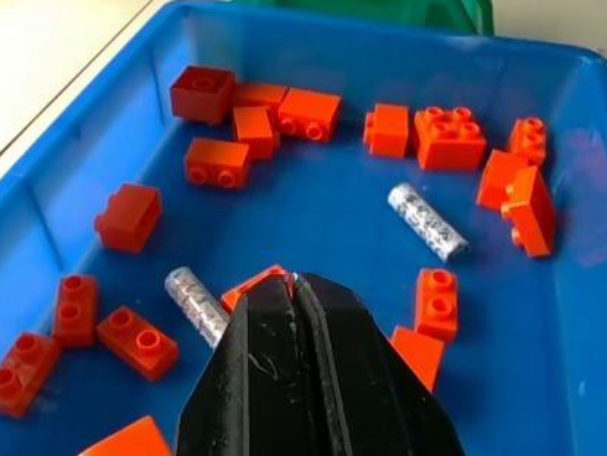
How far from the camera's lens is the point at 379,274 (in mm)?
250

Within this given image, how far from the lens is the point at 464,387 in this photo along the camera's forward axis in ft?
0.697

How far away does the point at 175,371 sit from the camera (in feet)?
0.688

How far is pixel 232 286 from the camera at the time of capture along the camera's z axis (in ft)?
0.791

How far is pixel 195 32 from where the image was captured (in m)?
0.325

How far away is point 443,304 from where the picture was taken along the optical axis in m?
0.226

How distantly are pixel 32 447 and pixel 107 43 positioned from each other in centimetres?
30.2

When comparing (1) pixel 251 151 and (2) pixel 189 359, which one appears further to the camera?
(1) pixel 251 151

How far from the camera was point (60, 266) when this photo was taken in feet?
0.743

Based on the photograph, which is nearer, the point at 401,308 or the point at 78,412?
the point at 78,412

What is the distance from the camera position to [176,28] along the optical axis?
1.031 ft

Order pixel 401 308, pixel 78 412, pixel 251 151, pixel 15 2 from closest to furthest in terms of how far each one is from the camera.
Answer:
pixel 78 412
pixel 401 308
pixel 251 151
pixel 15 2

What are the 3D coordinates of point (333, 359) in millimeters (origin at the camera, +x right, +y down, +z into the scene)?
(3, 15, 67)

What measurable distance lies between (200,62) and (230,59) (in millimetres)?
18

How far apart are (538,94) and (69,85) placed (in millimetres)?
268

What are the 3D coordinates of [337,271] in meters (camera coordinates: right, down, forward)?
(0.014, 0.019, 0.251)

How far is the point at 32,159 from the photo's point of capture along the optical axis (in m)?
0.205

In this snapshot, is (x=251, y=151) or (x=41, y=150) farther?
(x=251, y=151)

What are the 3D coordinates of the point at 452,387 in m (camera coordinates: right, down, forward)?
(0.053, 0.058, 0.212)

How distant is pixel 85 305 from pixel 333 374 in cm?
17.5

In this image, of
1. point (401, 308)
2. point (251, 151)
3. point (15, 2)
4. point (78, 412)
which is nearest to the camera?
point (78, 412)

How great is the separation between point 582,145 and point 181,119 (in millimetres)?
200

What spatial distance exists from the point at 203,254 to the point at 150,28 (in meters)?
0.125
